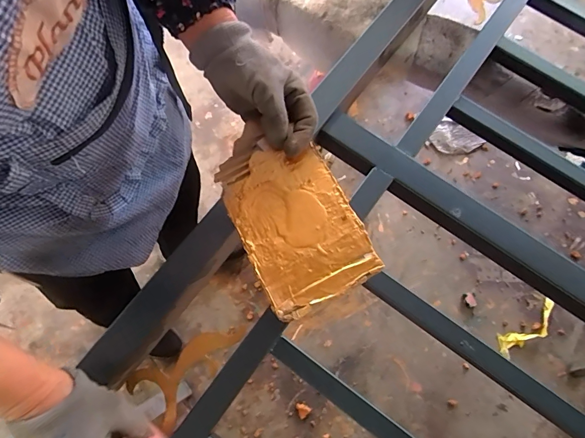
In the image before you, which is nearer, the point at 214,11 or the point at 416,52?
the point at 214,11

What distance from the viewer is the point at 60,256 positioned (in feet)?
1.640

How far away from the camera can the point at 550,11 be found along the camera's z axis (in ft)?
2.006

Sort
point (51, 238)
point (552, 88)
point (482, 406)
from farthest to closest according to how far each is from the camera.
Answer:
point (482, 406) > point (552, 88) > point (51, 238)

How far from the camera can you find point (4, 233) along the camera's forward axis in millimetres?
417

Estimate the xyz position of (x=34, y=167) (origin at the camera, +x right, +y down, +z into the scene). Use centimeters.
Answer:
(-23.3, -4.7, 34.0)

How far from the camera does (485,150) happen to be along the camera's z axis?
138.4 cm

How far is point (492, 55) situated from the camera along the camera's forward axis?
0.575 metres

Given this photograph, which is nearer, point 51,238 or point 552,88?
point 51,238

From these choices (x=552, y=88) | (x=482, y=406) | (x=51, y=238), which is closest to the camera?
(x=51, y=238)

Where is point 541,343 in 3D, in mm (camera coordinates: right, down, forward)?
(836, 420, 1267)

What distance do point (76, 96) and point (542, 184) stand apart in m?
1.445

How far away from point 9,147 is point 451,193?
0.470 meters

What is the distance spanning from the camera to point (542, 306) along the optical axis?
1.218 m

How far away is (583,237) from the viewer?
1380 mm

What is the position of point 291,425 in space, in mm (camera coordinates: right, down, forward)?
(-2, 606, 1104)

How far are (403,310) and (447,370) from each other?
0.809 m

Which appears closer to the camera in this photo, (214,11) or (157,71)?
(214,11)

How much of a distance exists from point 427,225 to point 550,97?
2.338 ft

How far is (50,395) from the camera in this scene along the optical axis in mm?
321

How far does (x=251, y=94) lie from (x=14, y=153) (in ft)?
0.685

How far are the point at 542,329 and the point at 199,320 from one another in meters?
1.082

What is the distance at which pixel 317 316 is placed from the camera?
1242 mm
